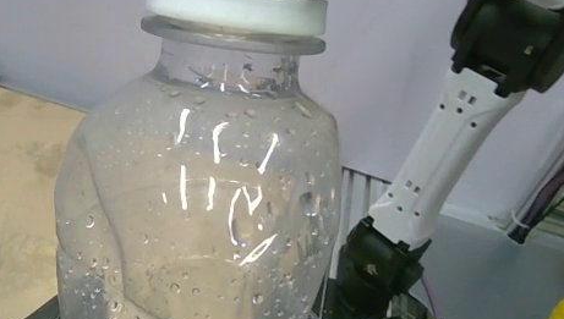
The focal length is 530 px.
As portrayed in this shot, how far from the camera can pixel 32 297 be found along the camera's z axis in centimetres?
57.5

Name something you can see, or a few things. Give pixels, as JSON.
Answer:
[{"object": "large clear bottle", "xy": [198, 248]}]

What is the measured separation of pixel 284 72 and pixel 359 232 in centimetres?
56.4

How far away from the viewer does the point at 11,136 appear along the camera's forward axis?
794mm

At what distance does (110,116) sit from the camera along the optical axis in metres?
0.09

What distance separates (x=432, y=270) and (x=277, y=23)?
77.2 centimetres

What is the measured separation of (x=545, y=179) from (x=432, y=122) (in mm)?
415

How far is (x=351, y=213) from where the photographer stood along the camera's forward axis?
861 millimetres

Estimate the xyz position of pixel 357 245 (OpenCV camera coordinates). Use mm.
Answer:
(87, 102, 636)

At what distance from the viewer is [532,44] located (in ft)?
1.56

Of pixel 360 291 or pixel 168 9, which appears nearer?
pixel 168 9

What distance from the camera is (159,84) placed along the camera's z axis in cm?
8.8

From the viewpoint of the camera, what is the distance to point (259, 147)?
0.08 m

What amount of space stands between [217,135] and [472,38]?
18.46 inches

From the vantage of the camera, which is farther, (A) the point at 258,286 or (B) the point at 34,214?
(B) the point at 34,214

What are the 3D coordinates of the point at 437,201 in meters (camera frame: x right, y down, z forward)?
(0.163, 0.046, 0.589)

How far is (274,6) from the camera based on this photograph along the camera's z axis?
0.08m

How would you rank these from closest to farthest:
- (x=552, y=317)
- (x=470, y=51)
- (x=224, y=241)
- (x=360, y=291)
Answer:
(x=224, y=241) < (x=470, y=51) < (x=360, y=291) < (x=552, y=317)
